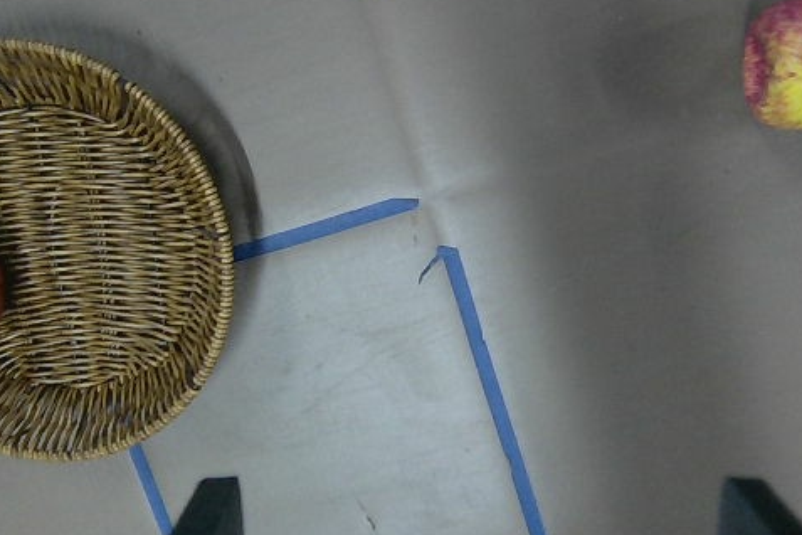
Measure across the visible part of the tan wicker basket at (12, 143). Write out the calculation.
Physical size ≈ 24.9 cm
Edges: (45, 44), (45, 458)
Size in the image = 458 - 44 = 414 px
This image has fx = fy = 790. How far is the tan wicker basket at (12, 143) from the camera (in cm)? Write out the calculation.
Depth = focal length · physical size / size in the image = 790 · 24.9 / 414 = 47.5 cm
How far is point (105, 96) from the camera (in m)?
0.438
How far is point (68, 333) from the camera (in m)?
0.491
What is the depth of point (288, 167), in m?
0.463
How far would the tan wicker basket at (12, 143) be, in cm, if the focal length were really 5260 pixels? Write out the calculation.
Depth = focal length · physical size / size in the image = 5260 · 24.9 / 414 = 316.4 cm
